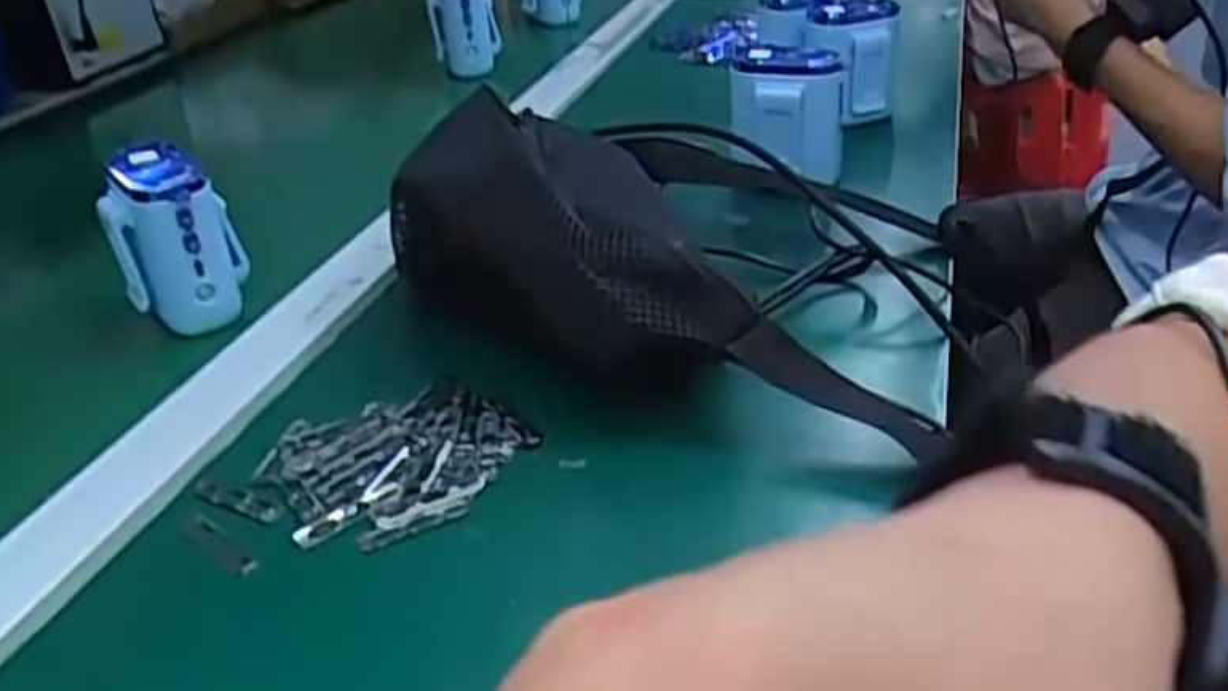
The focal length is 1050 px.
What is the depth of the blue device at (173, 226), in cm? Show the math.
Endpoints: (138, 143), (208, 333)
Actual span ≈ 10.4 cm
Apparent span = sqrt((208 - 138)^2 + (333 - 143)^2) = 202 px
Distance from the camera = focal length * actual span / apparent span = 1050 * 10.4 / 202 = 54.1 cm
